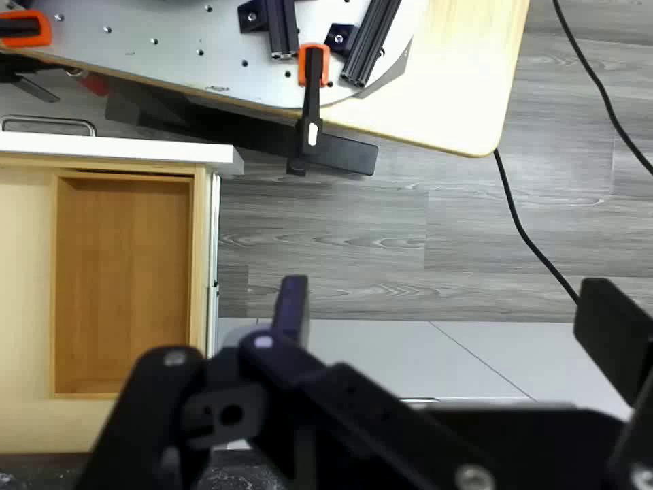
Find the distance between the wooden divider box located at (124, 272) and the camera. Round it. 63 centimetres
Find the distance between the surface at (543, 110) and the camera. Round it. 142 centimetres
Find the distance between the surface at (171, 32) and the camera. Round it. 50 centimetres
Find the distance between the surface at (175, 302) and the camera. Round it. 64 centimetres
